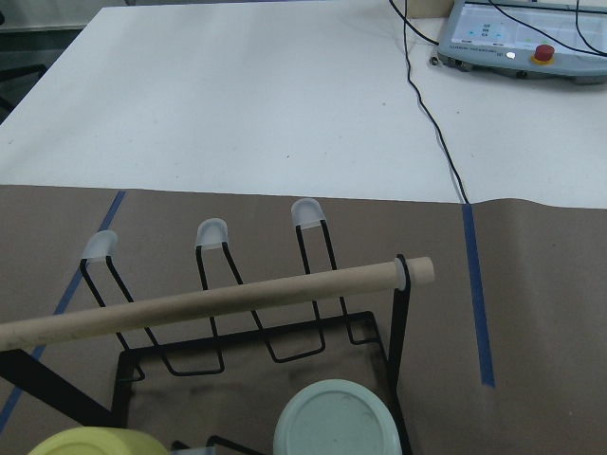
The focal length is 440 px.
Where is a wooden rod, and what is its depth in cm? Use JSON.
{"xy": [367, 279], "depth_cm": 22.4}
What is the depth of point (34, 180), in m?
0.72
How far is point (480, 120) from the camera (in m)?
0.71
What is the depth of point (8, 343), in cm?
22.0
